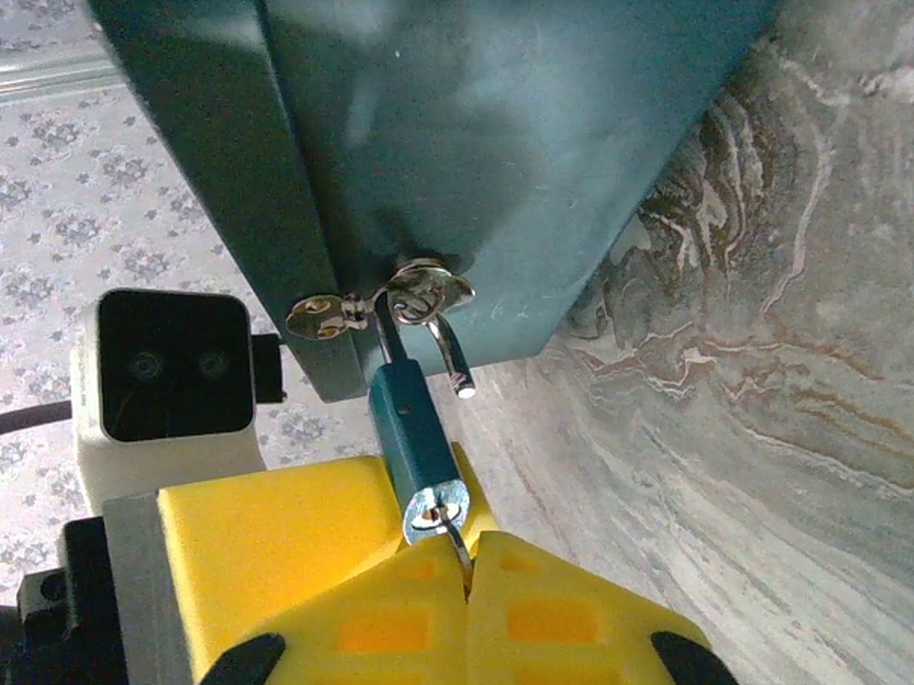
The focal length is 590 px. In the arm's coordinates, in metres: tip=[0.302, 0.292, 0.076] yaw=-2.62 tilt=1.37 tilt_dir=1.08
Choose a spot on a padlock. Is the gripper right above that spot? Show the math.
Padlock: pixel (413, 436)
Where the gripper would land: (801, 479)
Error right in the image ≈ -0.020 m
Error up in the image ≈ 0.011 m
Image right, in the arm's axes = (cos(yaw), sin(yaw)) = (cos(-2.62), sin(-2.62)) = (-0.867, -0.498)
Image up, in the arm's axes = (-sin(yaw), cos(yaw)) = (0.498, -0.867)
Move = error right × image right + error up × image up = -0.020 × (-0.867, -0.498) + 0.011 × (0.498, -0.867) = (0.023, 0.000) m
Goal = tip + move = (0.302, 0.292) + (0.023, 0.000) = (0.325, 0.292) m
Length of the move = √(0.023² + 0.000²) = 0.023 m
Lined up (within 0.02 m)? 0.023 ≥ 0.02, so no
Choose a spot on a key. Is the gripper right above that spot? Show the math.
Key: pixel (463, 557)
Where the gripper would land: (801, 479)
Error right in the image ≈ 0.001 m
Error up in the image ≈ 0.011 m (measured parallel to the ground, though from here the point appears below the landing spot)
Image right, in the arm's axes = (cos(yaw), sin(yaw)) = (cos(-2.62), sin(-2.62)) = (-0.867, -0.498)
Image up, in the arm's axes = (-sin(yaw), cos(yaw)) = (0.498, -0.867)
Move = error right × image right + error up × image up = 0.001 × (-0.867, -0.498) + 0.011 × (0.498, -0.867) = (0.005, -0.010) m
Goal = tip + move = (0.302, 0.292) + (0.005, -0.010) = (0.307, 0.282) m
Length of the move = √(0.005² + (-0.010)²) = 0.011 m
Lined up (within 0.02 m)? 0.011 < 0.02, so yes
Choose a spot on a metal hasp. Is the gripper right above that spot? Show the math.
Metal hasp: pixel (413, 292)
Where the gripper would land: (801, 479)
Error right in the image ≈ -0.048 m
Error up in the image ≈ 0.011 m
Image right, in the arm's axes = (cos(yaw), sin(yaw)) = (cos(-2.62), sin(-2.62)) = (-0.867, -0.498)
Image up, in the arm's axes = (-sin(yaw), cos(yaw)) = (0.498, -0.867)
Move = error right × image right + error up × image up = -0.048 × (-0.867, -0.498) + 0.011 × (0.498, -0.867) = (0.047, 0.014) m
Goal = tip + move = (0.302, 0.292) + (0.047, 0.014) = (0.349, 0.306) m
Length of the move = √(0.047² + 0.014²) = 0.049 m
Lined up (within 0.02 m)? 0.049 ≥ 0.02, so no
